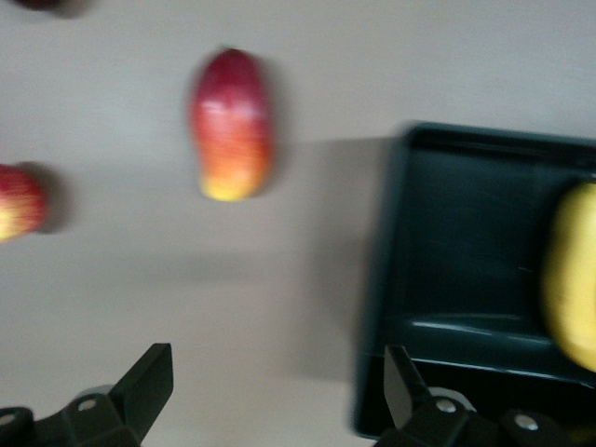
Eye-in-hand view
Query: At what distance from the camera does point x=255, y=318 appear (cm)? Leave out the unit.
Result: 37.9
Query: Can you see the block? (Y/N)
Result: N
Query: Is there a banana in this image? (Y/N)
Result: Y
